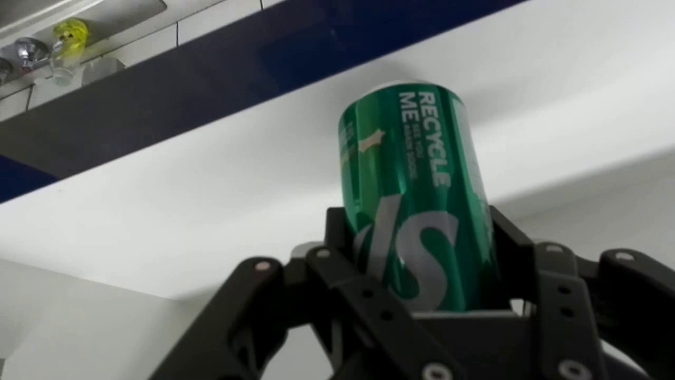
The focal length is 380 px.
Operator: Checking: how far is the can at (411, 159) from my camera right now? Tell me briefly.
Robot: The can at (411, 159) sits about 13.7 cm away.
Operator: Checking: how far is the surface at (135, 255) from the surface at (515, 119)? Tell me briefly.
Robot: Around 32.1 cm, point to point.
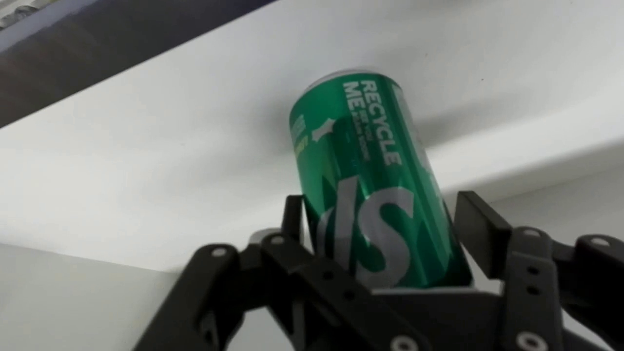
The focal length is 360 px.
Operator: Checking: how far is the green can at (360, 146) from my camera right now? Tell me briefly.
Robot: The green can at (360, 146) sits about 13.9 cm away.
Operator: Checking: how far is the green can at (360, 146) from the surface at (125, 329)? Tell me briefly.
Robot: Around 30.3 cm, point to point.
